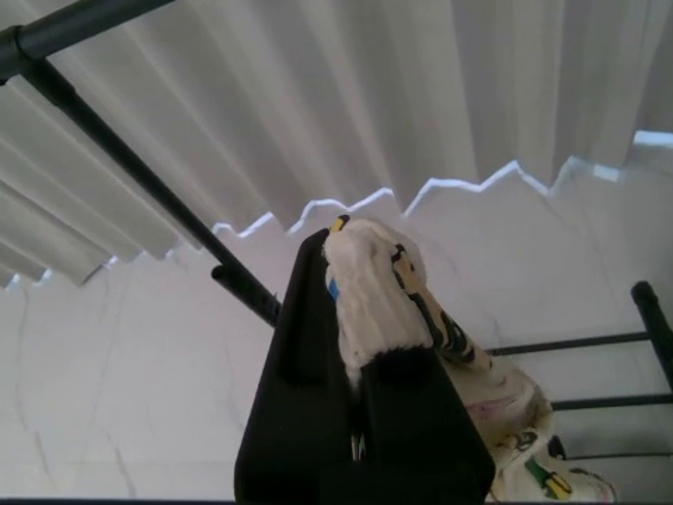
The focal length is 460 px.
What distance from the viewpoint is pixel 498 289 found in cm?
126.6

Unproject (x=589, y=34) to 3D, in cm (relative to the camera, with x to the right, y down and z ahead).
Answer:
(53.7, -46.6, 101.1)

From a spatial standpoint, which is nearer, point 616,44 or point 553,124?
point 616,44

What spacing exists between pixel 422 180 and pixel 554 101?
426 millimetres

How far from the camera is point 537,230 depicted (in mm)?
1313

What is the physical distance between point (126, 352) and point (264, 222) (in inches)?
26.37

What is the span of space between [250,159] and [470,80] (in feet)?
2.08

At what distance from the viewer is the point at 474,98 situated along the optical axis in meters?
1.16

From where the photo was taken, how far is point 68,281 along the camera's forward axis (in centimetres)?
177.6

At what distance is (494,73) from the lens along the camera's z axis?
1.11 meters

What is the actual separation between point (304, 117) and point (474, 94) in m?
0.43

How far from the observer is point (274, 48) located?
1023 millimetres

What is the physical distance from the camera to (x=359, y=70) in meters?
1.07

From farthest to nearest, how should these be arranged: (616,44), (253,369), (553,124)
1. (253,369)
2. (553,124)
3. (616,44)

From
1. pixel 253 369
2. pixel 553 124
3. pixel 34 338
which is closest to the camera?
pixel 553 124

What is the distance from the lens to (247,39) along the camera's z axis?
39.58 inches

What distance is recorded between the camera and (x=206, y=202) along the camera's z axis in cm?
153.4

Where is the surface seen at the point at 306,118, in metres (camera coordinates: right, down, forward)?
(-0.082, -0.356, 1.203)

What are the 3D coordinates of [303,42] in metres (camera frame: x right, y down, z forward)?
(-0.076, -0.474, 1.020)

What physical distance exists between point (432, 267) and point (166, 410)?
93.4cm

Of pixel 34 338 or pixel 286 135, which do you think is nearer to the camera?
pixel 286 135

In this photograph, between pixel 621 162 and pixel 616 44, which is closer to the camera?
pixel 616 44

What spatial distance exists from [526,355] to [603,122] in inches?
24.67
